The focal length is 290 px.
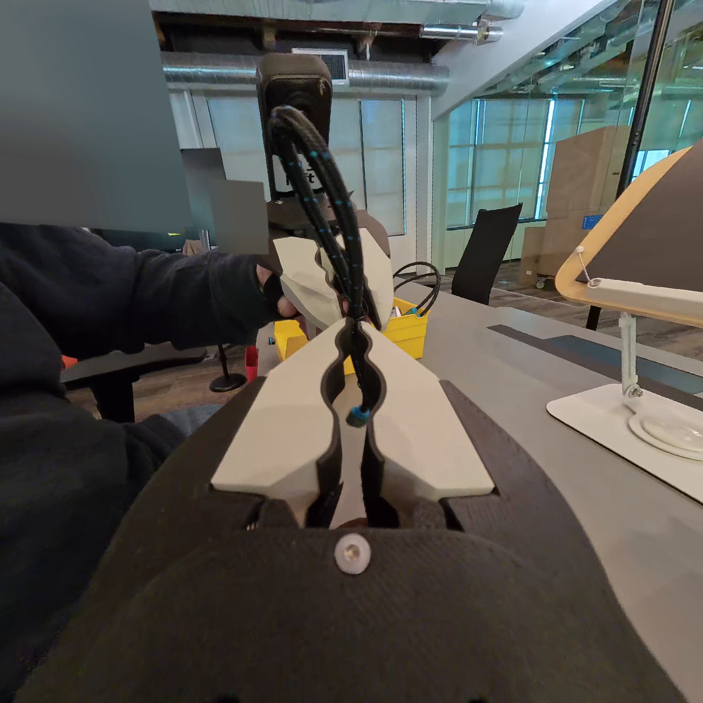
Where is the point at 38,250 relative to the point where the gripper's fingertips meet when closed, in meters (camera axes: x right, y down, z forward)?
(-0.292, -0.079, 0.122)

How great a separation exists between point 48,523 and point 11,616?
0.148ft

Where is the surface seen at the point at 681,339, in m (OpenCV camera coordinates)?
(2.419, -0.090, 2.159)

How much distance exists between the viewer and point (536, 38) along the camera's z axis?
2847 mm

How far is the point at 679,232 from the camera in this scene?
321 millimetres

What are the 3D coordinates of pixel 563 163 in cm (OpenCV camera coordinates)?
(233.1, -206.5, 324.6)

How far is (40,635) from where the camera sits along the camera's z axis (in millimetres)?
170

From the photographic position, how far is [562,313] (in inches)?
113.51

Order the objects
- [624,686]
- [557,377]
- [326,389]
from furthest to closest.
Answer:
[557,377] → [326,389] → [624,686]

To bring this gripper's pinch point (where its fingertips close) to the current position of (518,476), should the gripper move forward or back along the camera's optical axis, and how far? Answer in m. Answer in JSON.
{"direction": "back", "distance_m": 0.086}

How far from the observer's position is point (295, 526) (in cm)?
5.7

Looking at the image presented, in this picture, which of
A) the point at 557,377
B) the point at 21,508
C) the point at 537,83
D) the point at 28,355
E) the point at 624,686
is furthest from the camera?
the point at 537,83

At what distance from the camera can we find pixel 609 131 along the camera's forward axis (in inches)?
110.37

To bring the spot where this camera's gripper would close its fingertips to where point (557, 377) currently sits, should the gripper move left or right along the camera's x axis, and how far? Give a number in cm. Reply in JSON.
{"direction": "right", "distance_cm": 35.2}

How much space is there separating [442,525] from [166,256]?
391mm

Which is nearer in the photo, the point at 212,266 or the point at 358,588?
the point at 358,588

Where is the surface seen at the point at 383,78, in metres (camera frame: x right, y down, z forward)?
(0.431, -3.623, 3.920)

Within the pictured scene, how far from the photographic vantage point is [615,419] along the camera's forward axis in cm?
38.7

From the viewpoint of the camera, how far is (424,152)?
4.78m

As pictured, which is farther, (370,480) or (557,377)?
(557,377)

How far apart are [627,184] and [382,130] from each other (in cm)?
444.4

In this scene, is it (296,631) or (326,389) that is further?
(326,389)

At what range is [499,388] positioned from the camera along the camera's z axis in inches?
19.17

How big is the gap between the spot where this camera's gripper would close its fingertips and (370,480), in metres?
0.22

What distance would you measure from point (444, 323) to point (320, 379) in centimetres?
78.8

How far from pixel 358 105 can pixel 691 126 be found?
4301 millimetres

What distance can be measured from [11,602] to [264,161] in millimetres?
5402
